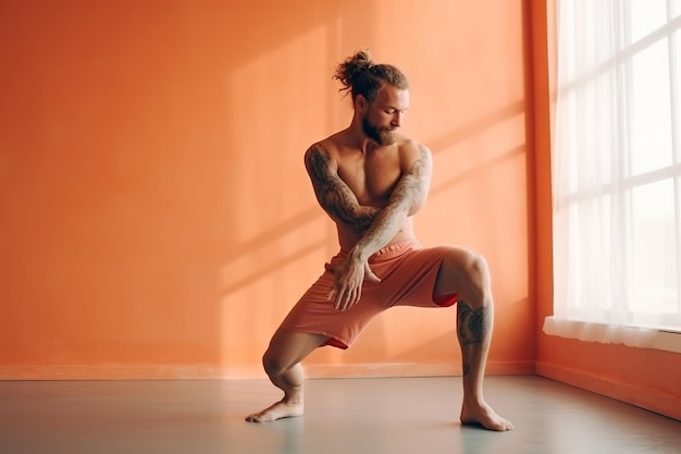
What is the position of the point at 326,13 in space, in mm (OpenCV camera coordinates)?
(-80, -1251, 4797)

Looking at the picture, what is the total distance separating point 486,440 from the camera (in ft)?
8.25

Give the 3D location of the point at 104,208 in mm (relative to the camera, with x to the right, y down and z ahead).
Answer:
(-1330, -104, 4617)

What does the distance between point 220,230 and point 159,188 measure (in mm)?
419

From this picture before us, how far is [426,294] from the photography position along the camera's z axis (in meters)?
2.80

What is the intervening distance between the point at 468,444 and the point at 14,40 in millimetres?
3593

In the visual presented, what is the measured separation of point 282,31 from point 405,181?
7.29 feet

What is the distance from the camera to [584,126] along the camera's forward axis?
152 inches

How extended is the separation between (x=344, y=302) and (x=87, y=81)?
2.72 m

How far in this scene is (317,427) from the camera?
2.78 metres

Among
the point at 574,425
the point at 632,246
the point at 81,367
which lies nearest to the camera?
the point at 574,425

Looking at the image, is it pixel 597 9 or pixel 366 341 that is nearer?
pixel 597 9

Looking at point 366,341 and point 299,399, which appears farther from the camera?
point 366,341

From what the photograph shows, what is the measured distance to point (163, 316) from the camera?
15.0 feet

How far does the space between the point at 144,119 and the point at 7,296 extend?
1.25 m

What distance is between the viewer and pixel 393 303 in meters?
2.86

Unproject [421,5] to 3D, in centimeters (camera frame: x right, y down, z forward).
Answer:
(48, -131, 485)

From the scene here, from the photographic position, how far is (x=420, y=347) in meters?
4.65

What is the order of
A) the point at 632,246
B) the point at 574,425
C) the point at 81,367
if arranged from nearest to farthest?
the point at 574,425, the point at 632,246, the point at 81,367

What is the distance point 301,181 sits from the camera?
4691 mm

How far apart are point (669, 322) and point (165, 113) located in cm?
294

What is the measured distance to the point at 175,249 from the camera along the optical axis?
462cm

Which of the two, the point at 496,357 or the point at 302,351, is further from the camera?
the point at 496,357
